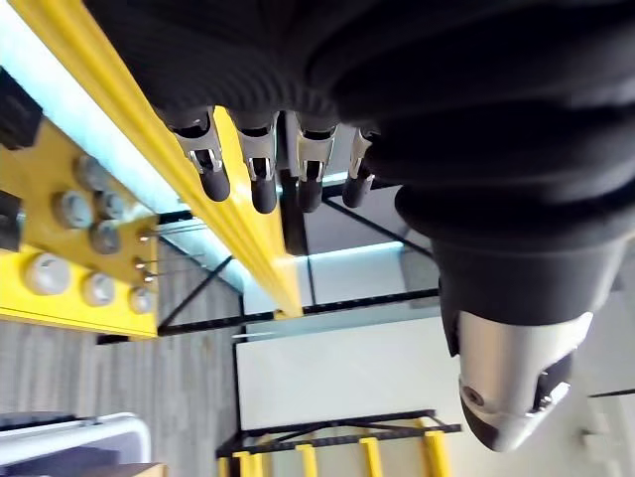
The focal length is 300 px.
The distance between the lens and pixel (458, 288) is 10 centimetres.
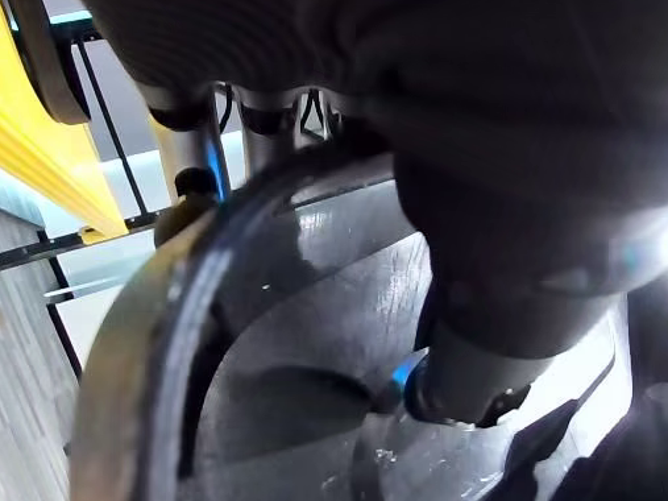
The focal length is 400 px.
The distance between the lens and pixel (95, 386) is 7 centimetres.
